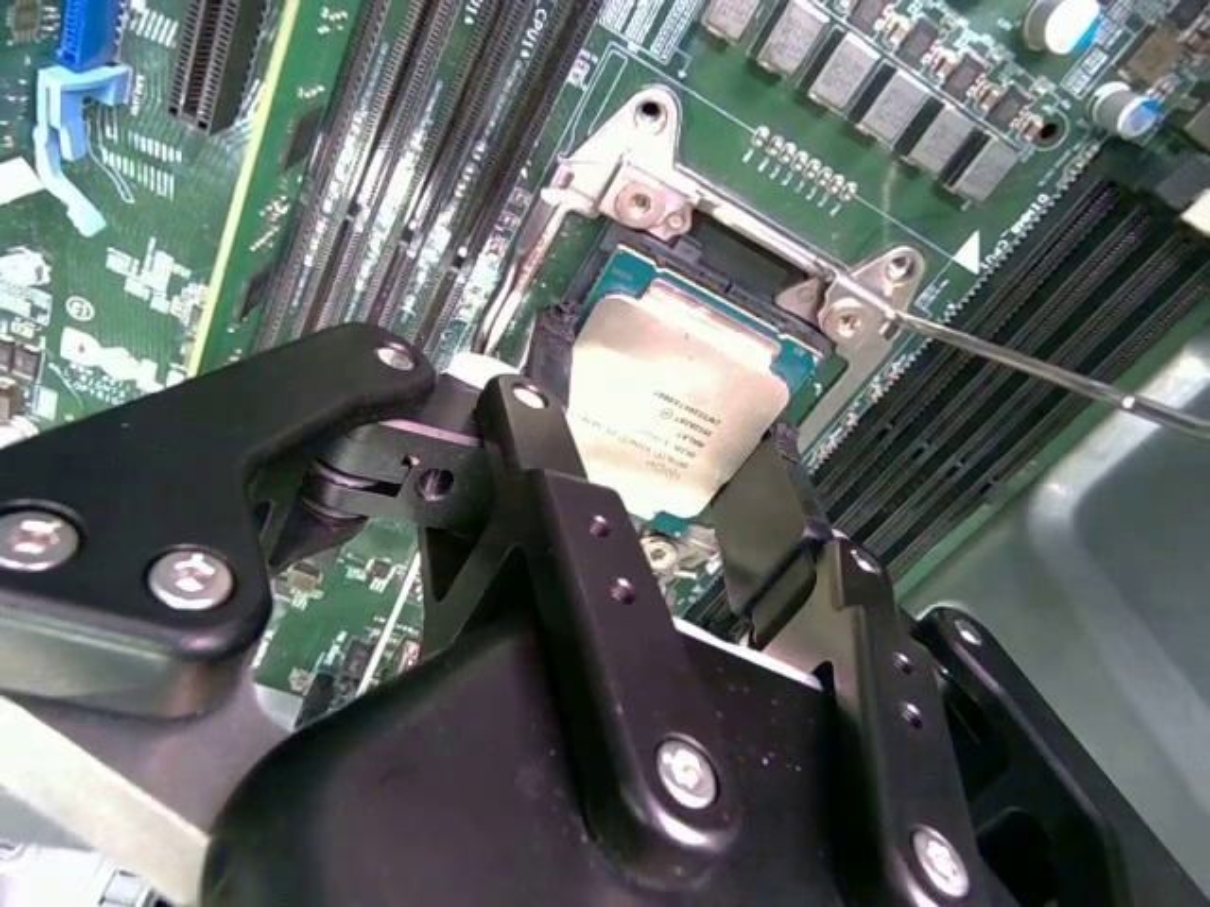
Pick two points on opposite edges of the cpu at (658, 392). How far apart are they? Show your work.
Actual size ~ 4.2 cm
Edge pixels: (572, 346), (755, 445)
Apparent size = sqrt((755 - 572)**2 + (445 - 346)**2) = 208 px
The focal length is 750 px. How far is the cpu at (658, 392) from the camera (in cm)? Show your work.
Distance = focal length * actual size / apparent size = 750 * 4.2 / 208 = 15.1 cm
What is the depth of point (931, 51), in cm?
12.1
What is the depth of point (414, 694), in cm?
6.5
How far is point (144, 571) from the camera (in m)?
0.060
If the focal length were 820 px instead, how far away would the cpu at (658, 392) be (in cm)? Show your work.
Distance = focal length * actual size / apparent size = 820 * 4.2 / 208 = 16.6 cm
